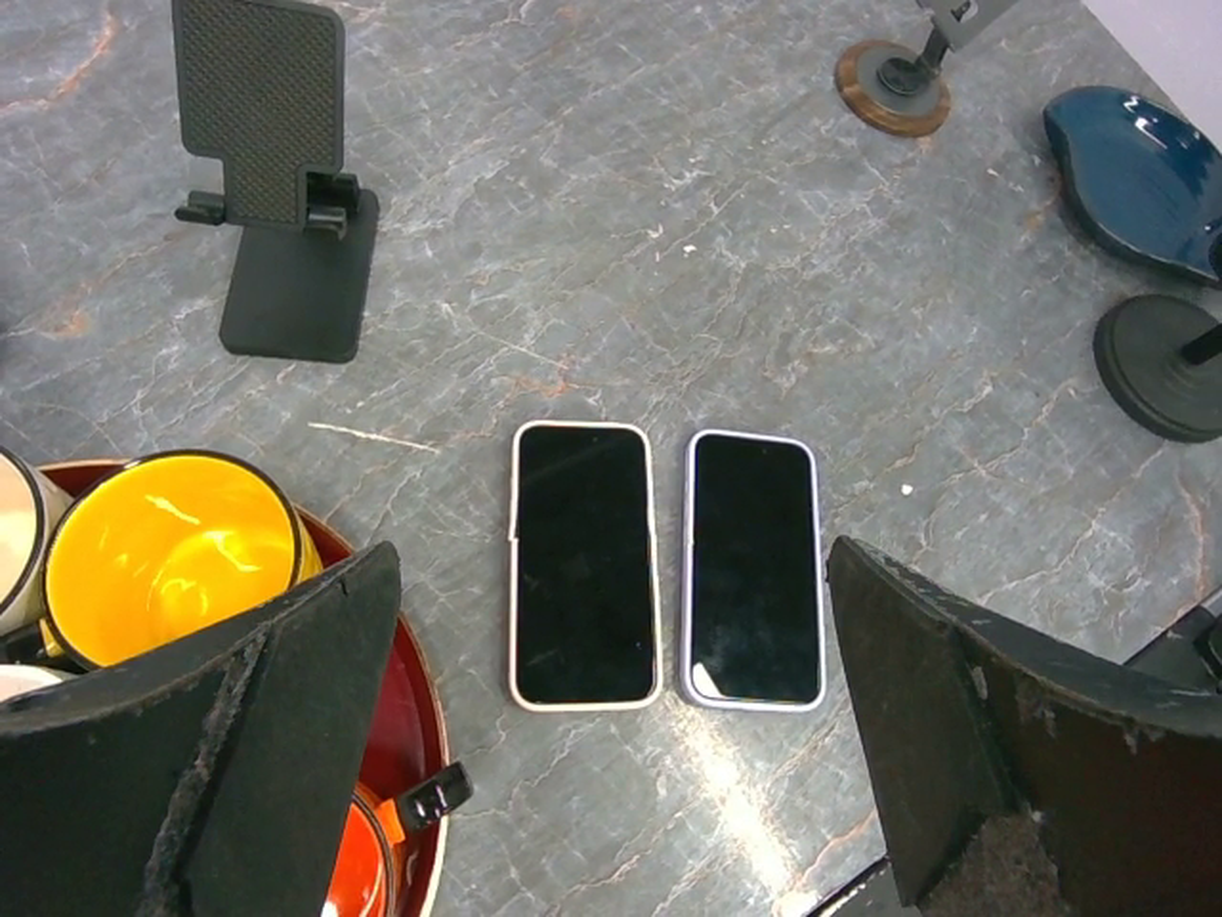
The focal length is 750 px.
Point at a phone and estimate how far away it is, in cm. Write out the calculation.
Position in the image: (583, 591)
Edges: (585, 423), (585, 709)
Size in pixels = 709 - 423 = 286 px
Actual size ≈ 14.9 cm
Distance from the camera = focal length · actual size / size in pixels = 750 · 14.9 / 286 = 39.1 cm
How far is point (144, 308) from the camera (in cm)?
39.8
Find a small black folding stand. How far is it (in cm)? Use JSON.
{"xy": [260, 62], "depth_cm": 31.9}
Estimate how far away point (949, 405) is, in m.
0.48
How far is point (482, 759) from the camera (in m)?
0.35
